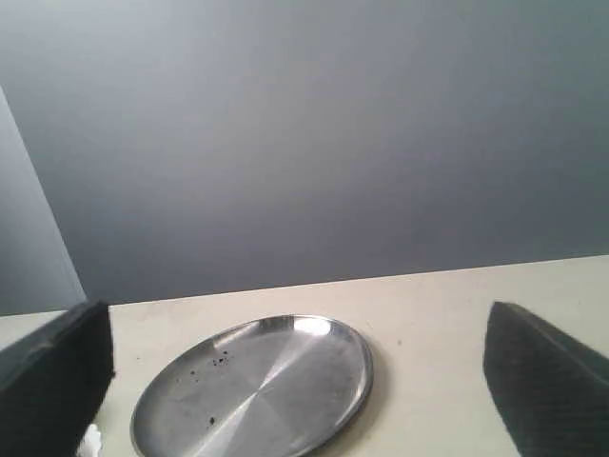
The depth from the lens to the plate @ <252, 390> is 49.0 cm.
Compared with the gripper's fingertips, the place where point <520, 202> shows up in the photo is higher.
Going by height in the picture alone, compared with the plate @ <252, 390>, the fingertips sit higher.
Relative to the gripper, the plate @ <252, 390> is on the left.
